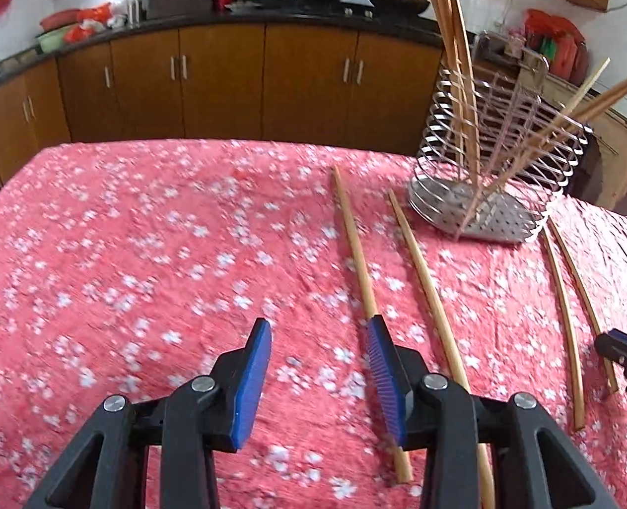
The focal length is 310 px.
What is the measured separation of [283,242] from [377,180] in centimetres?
12.6

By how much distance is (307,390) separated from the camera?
0.464 ft

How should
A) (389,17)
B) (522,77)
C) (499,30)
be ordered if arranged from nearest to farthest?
(522,77) → (389,17) → (499,30)

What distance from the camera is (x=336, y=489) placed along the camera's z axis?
10.6cm

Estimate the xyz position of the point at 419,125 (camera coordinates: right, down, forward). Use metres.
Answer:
(0.492, -0.602, 1.280)

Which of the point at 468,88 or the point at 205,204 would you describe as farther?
the point at 205,204

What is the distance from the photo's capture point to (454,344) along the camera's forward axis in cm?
15.9

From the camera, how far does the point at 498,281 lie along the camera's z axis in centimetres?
20.7

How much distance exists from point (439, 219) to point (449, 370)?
5.13 inches

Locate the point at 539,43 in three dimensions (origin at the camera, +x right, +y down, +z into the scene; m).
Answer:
(1.404, -1.310, 1.163)

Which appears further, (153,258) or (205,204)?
(205,204)

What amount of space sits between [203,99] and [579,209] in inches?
54.52

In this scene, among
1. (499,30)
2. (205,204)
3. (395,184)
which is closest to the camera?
(205,204)

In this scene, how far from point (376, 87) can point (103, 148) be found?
1.170 metres

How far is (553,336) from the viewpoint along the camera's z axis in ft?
0.560

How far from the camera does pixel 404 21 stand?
1124 millimetres

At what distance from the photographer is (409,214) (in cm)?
25.3

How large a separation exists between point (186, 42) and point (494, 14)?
1760 millimetres

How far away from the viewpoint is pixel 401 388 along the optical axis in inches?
2.96

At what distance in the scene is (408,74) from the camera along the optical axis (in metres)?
1.104

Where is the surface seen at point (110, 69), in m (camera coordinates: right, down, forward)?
(-0.959, -0.860, 1.004)
